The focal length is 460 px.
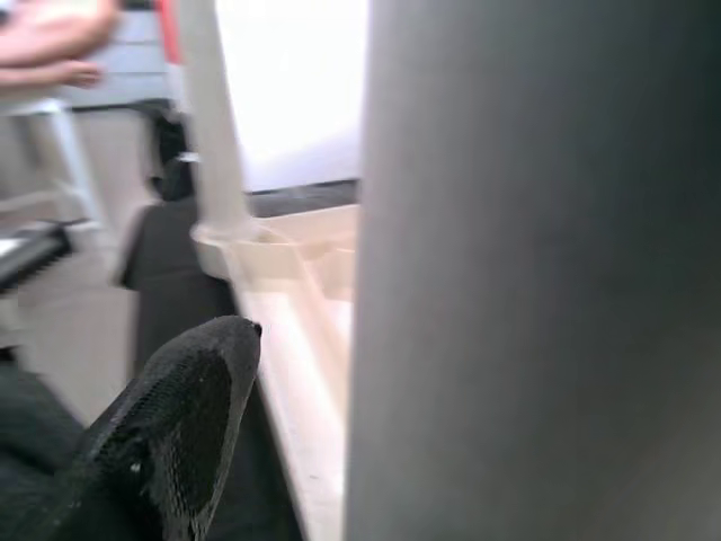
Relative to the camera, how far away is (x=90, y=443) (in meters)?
0.063

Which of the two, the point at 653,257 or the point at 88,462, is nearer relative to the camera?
the point at 88,462

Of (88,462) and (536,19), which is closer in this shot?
(88,462)

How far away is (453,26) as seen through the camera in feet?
0.318

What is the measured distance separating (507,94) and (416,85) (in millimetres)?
24

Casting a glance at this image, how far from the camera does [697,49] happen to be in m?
0.100

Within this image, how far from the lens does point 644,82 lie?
0.088 m

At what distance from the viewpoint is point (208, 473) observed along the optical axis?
2.79 inches

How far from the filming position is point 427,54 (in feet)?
0.339

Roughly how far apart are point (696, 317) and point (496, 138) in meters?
0.055

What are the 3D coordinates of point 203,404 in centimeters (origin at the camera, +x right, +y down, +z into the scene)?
(-2.5, 2.2, 7.3)

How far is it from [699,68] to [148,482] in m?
0.129

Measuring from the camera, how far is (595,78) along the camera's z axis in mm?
85

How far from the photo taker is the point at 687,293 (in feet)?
0.324

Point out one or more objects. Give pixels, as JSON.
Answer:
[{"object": "leg", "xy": [530, 271]}]

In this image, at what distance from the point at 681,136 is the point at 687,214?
0.58 inches

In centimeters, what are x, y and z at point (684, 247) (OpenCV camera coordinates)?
(6.5, -0.4, 9.0)
